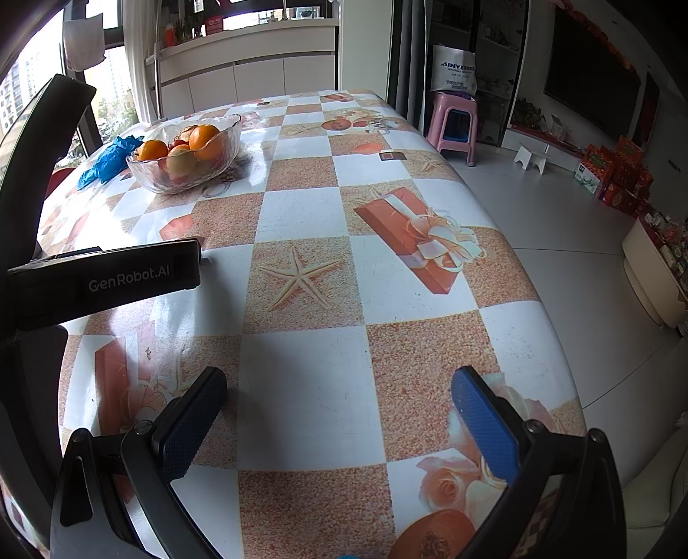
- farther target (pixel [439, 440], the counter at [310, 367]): the counter at [310, 367]
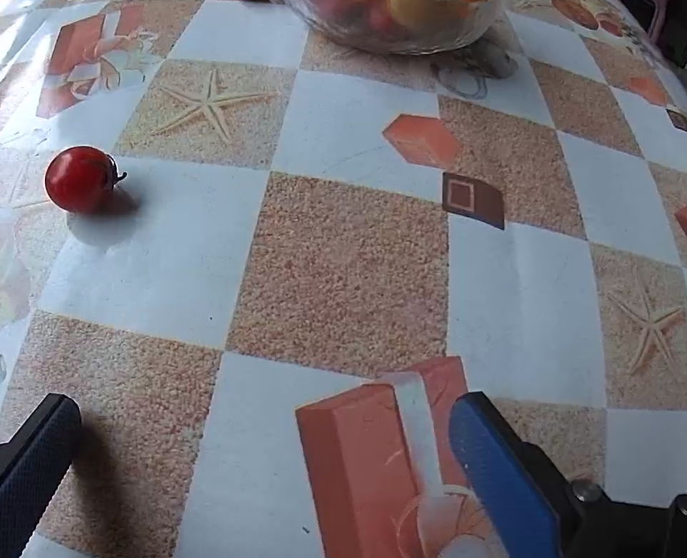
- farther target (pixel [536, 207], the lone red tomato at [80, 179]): pixel [536, 207]
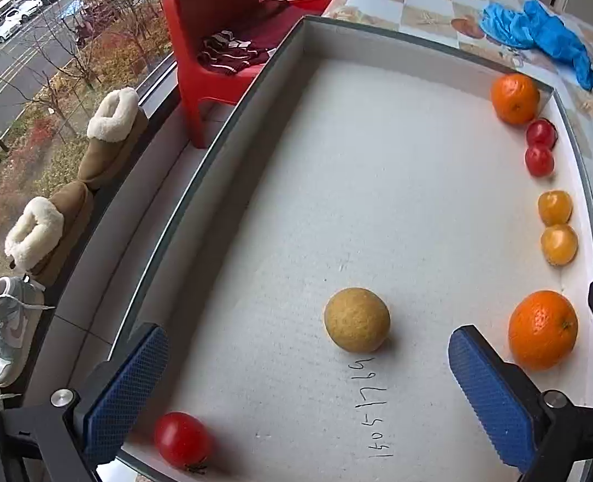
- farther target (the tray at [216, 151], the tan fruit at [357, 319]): the tray
